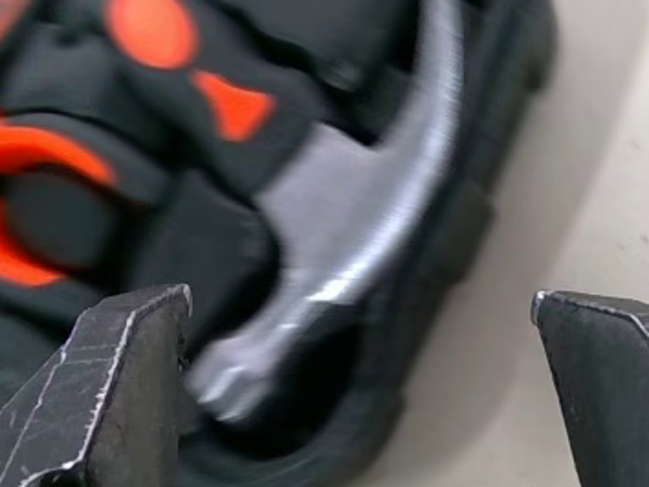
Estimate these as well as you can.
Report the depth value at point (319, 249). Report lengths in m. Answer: 0.150 metres
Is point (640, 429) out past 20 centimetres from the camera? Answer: No
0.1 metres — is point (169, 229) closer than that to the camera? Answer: No
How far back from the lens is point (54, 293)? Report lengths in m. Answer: 0.186 metres
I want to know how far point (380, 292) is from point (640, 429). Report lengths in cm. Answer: 6.8 centimetres
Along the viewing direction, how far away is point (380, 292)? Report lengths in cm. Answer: 13.9 centimetres
